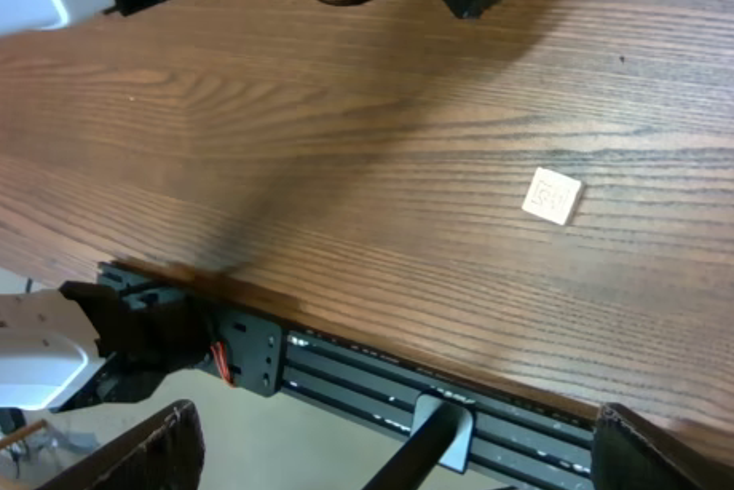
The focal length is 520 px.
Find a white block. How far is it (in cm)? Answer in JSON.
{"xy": [552, 193], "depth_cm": 33.9}
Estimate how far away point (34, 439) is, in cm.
225.3
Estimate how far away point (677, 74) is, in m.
0.330
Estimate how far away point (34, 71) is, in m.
0.608
